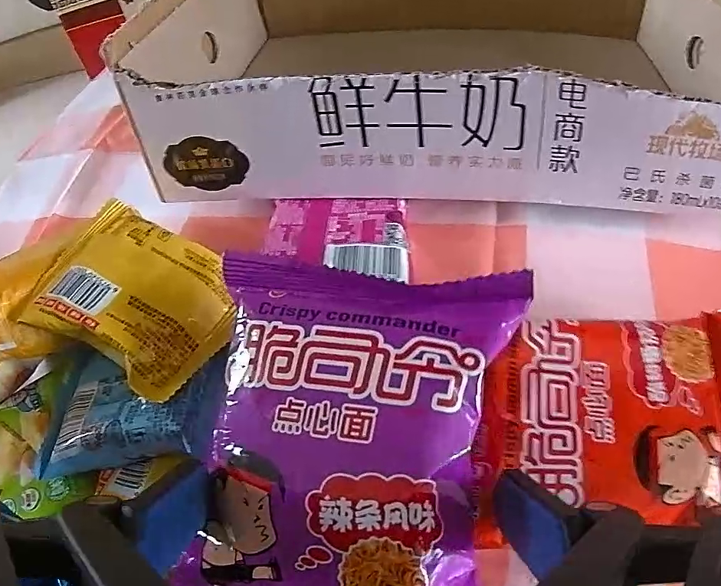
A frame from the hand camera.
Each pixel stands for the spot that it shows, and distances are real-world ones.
Query: If I drew a straight line from the spot at x=597, y=564 to the spot at x=181, y=211, how long would it be? Tell me briefly.
Result: About 260 millimetres, straight-line.
Query: So how far away from us is the cardboard milk box located at x=446, y=141 in this picture? Tell me briefly.
Result: Close to 221 millimetres.
Query: Is an orange noodle packet in the frame?
Result: yes
Query: Give a pixel on a purple noodle packet, and its distance along the optical axis in mm.
Result: x=362, y=432, 134 millimetres
Query: Estimate, in the real 3D scene, the distance from the light blue packet located at x=116, y=424 to the spot at x=503, y=158. Tell me briefly.
Result: approx 176 millimetres
